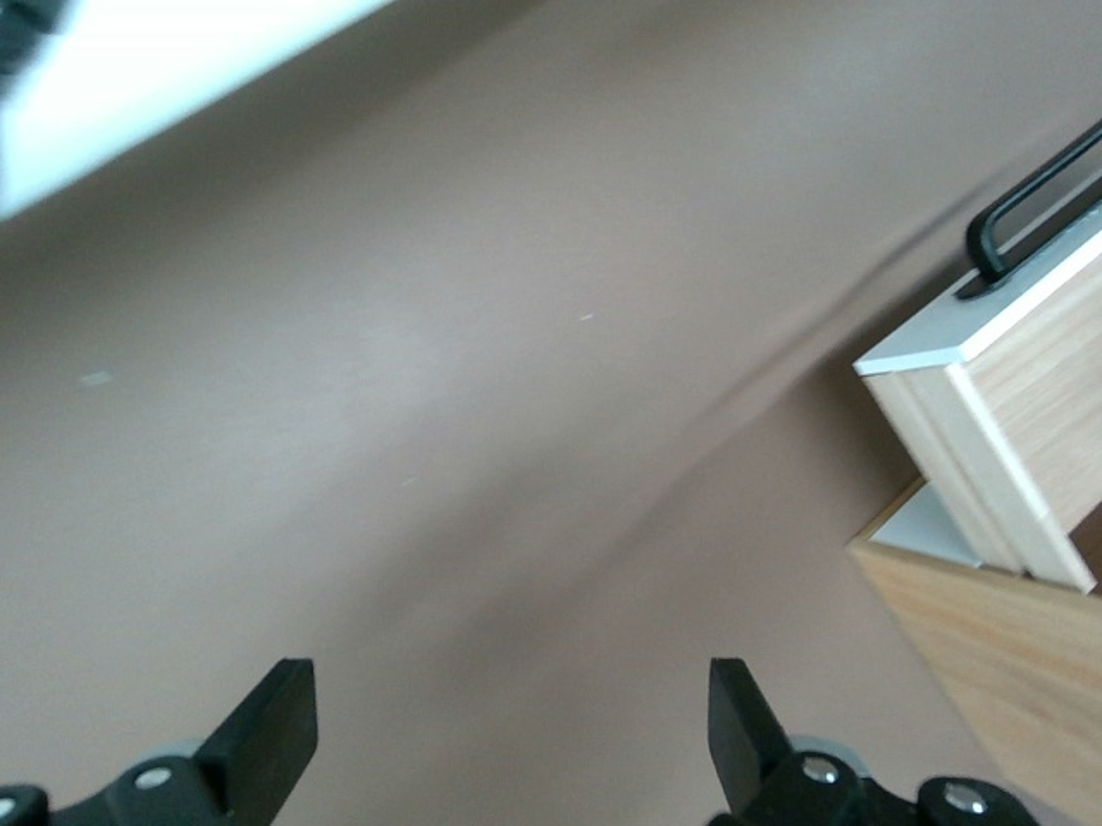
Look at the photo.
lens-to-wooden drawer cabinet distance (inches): 16.2
